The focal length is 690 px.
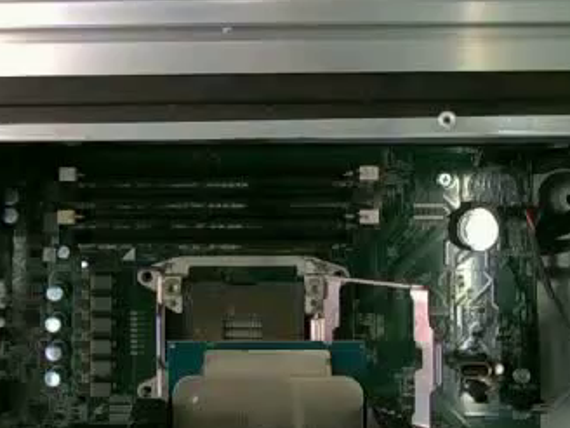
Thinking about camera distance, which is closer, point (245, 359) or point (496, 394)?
point (245, 359)

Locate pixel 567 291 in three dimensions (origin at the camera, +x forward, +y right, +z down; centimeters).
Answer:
(36.7, 14.2, 3.8)

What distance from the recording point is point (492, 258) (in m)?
0.35

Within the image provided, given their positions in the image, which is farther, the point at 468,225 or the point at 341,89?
the point at 468,225

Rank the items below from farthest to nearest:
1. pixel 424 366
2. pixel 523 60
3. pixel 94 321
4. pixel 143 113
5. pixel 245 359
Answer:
pixel 523 60, pixel 94 321, pixel 424 366, pixel 143 113, pixel 245 359

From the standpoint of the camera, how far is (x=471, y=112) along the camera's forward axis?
0.20 metres

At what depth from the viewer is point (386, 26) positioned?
365 mm

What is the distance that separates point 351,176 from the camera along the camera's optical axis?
13.21 inches

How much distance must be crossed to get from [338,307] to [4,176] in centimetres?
17.7

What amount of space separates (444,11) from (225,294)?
187 mm

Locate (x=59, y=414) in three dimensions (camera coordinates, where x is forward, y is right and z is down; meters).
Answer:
(0.338, -0.111, 0.099)

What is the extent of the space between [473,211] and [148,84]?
203 millimetres

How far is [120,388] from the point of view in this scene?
13.31 inches

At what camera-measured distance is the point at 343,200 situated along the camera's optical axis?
34.1 cm

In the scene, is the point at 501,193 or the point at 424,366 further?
the point at 501,193

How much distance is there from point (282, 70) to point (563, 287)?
0.18 meters

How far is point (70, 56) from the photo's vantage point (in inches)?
14.03

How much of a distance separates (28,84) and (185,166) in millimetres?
153

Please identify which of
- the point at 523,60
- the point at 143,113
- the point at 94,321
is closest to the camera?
the point at 143,113

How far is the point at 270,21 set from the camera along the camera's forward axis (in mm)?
362

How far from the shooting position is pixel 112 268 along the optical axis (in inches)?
13.30

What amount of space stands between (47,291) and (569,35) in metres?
0.30

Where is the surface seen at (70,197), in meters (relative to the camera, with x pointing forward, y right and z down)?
(0.330, -0.105, -0.008)
